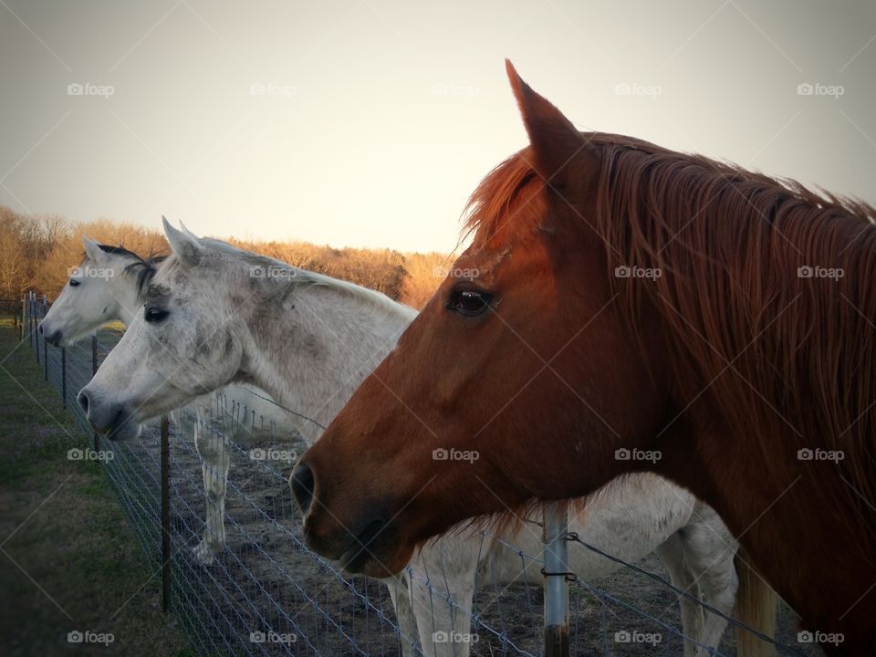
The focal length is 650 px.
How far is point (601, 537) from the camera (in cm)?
317.5
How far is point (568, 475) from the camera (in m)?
1.682
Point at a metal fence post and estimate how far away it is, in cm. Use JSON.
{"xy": [165, 514], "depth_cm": 404.8}
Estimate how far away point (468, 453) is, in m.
1.733
